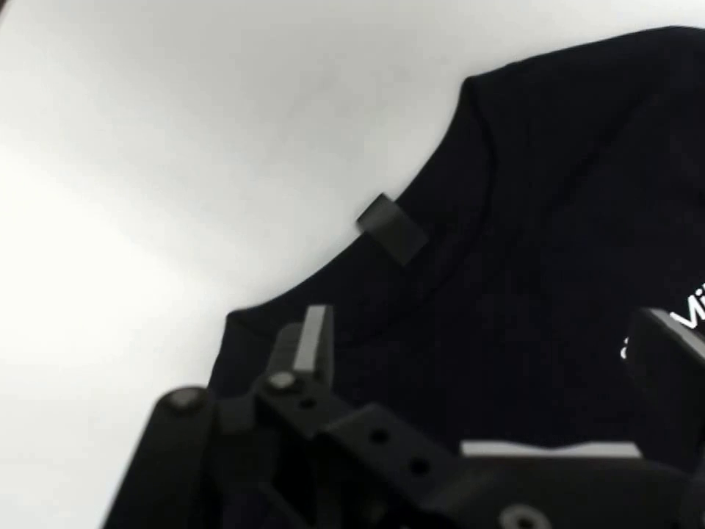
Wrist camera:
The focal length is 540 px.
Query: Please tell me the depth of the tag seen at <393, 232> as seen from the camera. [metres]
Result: Around 0.304 metres.
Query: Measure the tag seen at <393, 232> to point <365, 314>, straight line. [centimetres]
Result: Around 5.1 centimetres.
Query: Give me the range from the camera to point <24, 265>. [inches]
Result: Around 11.1 inches.
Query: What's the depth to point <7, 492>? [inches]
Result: Around 12.5 inches.
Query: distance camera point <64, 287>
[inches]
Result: Around 11.4 inches.
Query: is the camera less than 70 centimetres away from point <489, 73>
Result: Yes.
